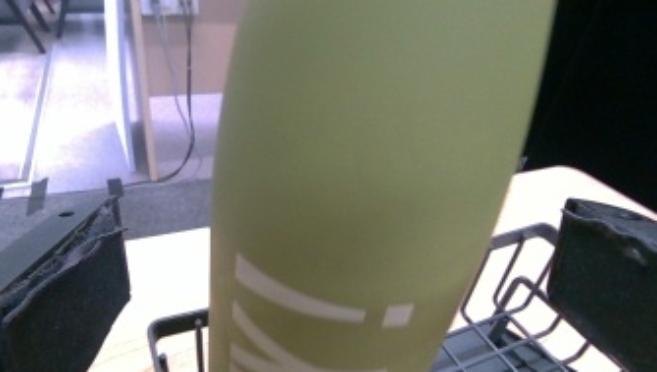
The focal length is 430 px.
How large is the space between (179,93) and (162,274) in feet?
4.169

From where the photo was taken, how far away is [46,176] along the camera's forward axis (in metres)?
1.506

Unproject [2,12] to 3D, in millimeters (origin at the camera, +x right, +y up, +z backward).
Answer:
(-1956, 1046, -2422)

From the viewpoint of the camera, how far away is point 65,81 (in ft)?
7.405

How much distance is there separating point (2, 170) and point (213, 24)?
96.8 cm

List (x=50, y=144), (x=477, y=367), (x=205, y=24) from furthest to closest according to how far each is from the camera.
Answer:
1. (x=50, y=144)
2. (x=205, y=24)
3. (x=477, y=367)

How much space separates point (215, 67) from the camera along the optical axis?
58.48 inches

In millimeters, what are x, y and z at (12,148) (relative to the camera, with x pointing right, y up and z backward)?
(-1289, 155, -1630)

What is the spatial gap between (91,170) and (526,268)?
1627 mm

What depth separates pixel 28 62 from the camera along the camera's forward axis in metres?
2.434

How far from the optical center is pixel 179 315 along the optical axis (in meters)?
0.165

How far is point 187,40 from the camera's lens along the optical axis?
1370 mm

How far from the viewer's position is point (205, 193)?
1581 millimetres

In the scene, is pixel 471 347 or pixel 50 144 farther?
pixel 50 144

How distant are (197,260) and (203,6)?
1225mm

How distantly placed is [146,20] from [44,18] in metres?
2.441

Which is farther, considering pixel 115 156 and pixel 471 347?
pixel 115 156

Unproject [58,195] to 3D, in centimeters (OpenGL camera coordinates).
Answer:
(-95.5, -3.3, -142.1)

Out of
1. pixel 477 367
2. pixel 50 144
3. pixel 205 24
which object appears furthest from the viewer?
pixel 50 144

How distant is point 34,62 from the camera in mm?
2448

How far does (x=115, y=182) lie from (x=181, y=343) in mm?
1454

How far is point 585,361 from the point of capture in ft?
1.004
